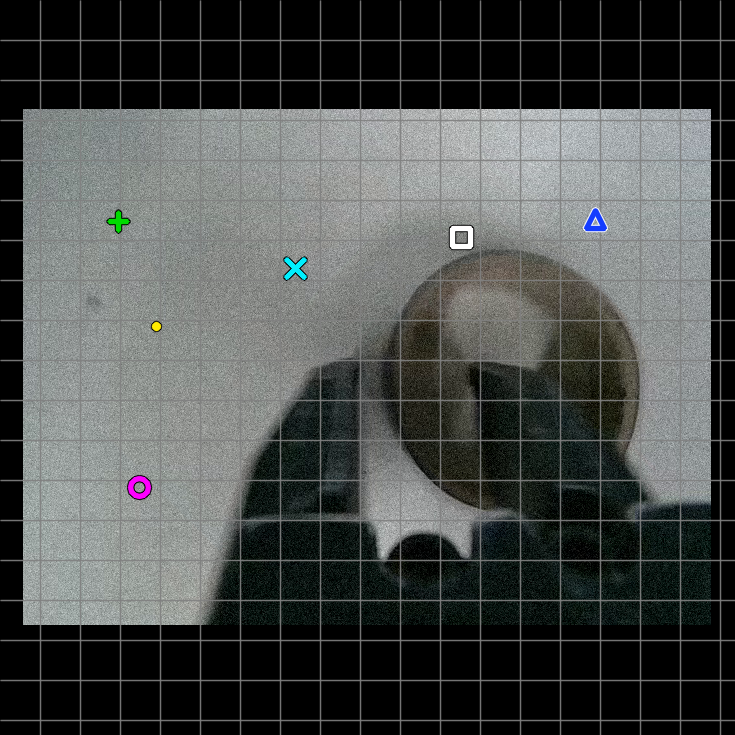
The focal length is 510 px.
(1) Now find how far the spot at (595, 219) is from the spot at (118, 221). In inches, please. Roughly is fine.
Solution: 4in
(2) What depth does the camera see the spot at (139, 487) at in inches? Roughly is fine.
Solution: 4in
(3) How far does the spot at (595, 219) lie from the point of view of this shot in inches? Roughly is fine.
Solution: 4in
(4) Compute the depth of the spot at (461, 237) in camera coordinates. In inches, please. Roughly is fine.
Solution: 4in
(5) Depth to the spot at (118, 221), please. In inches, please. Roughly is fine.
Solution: 4in
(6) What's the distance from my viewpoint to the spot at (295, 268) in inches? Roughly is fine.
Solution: 4in
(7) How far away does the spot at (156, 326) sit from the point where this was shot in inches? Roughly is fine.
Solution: 4in
